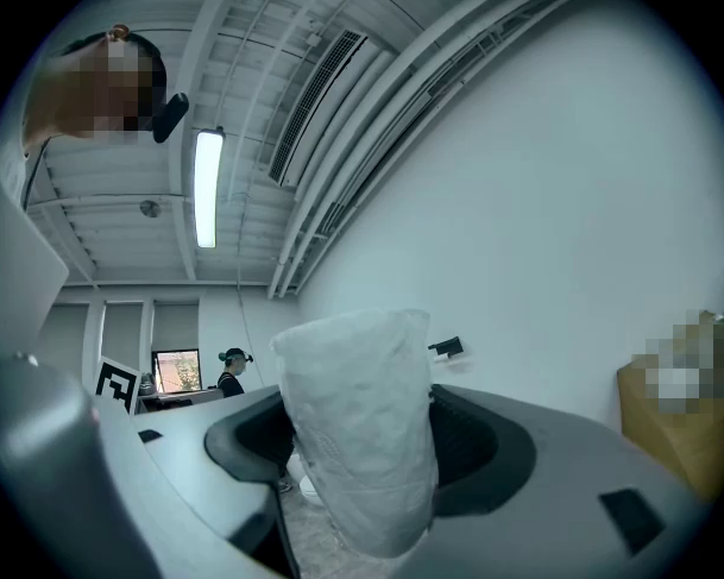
* **straight-line distance pixel (199, 299) to pixel (490, 338) (centimeters):** 361
* **nearer to lens (pixel (300, 309) / pixel (335, 137)):** pixel (335, 137)
* **sensor-to-pixel (354, 143) distance (centimeters):** 129
* **pixel (422, 203) camera distance (centimeters):** 122
* **pixel (422, 203) / pixel (354, 143) distance (centimeters):** 80
* **pixel (490, 338) distance from lens (centimeters):** 86
